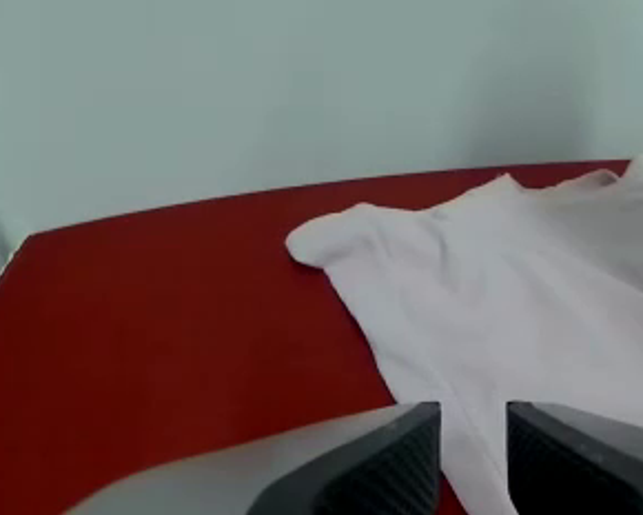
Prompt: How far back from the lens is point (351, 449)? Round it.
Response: 7 centimetres

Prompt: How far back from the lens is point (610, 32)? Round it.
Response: 29 centimetres

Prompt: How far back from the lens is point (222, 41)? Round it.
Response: 30 centimetres

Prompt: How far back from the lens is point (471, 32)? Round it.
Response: 31 centimetres

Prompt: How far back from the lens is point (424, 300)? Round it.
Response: 20 centimetres

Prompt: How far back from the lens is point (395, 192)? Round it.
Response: 36 centimetres

